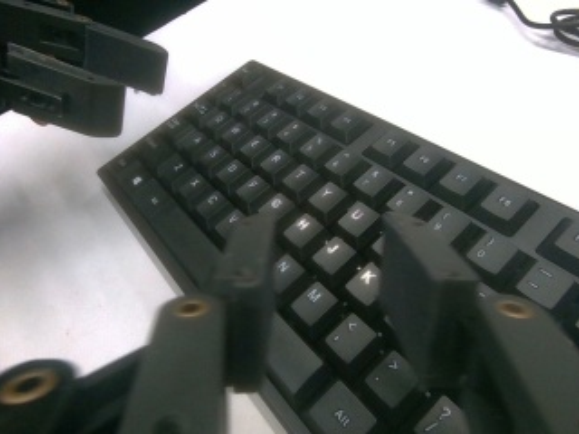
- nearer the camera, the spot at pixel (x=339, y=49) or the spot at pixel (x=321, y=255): the spot at pixel (x=321, y=255)
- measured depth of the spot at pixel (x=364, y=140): 7.6 in
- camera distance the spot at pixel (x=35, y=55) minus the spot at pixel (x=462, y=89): -3.3 in
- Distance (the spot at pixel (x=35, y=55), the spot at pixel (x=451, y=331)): 6.5 in
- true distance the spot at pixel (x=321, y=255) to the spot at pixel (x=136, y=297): 3.9 in
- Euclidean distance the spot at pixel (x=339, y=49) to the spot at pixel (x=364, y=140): 5.0 in
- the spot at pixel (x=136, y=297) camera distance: 7.6 in
